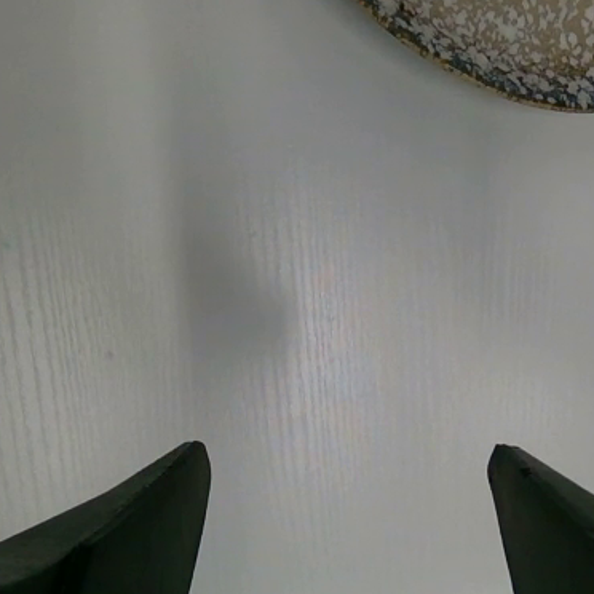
- the speckled plate at (570,51) lateral displacement (m): right by 0.088
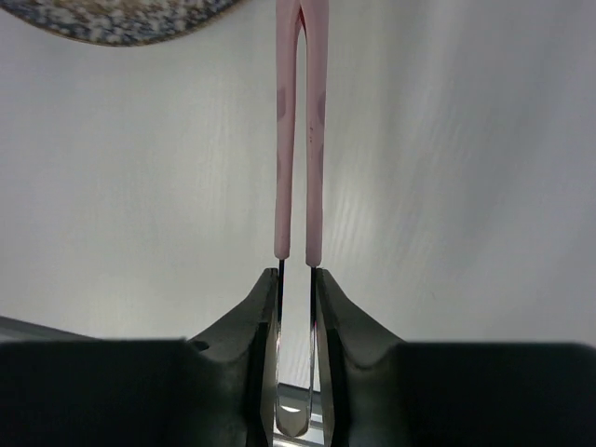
- the speckled plate at (100,22) lateral displacement (m): left by 0.109
